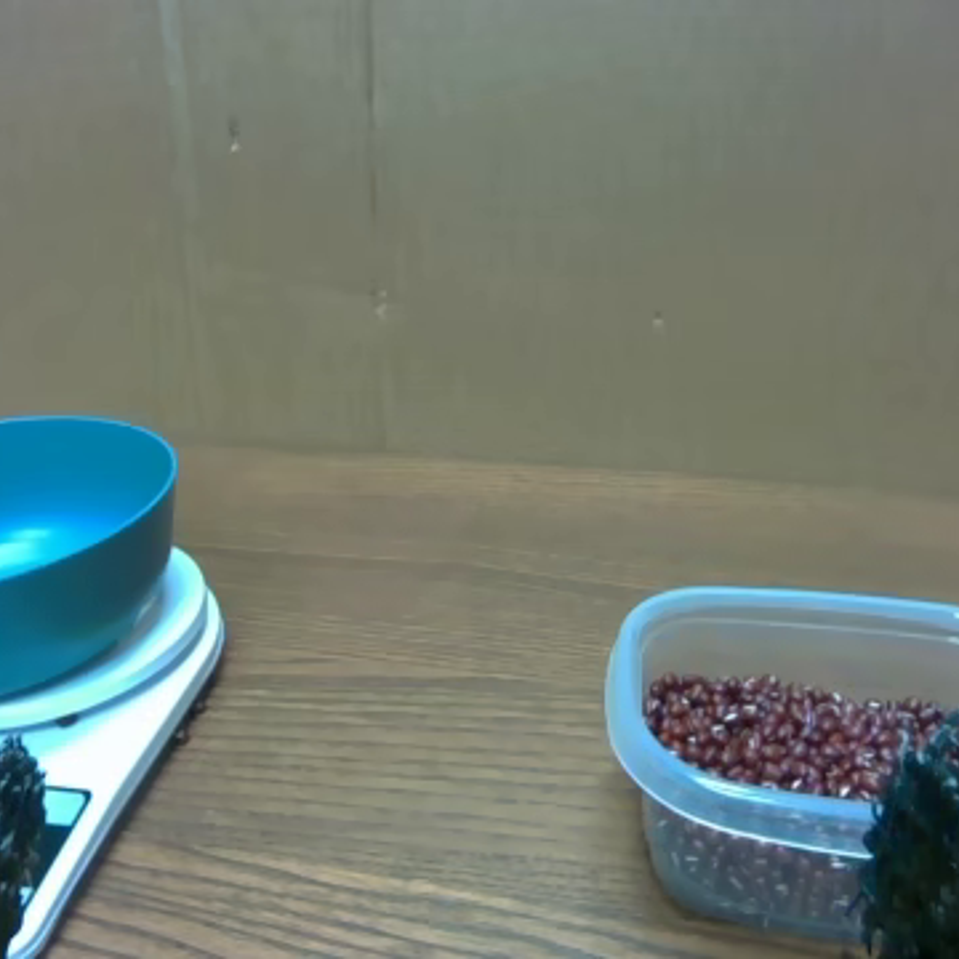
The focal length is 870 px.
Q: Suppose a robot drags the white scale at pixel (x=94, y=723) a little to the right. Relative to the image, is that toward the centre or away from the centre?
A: Toward the centre.
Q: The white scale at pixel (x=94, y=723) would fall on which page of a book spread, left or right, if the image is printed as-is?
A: Left.
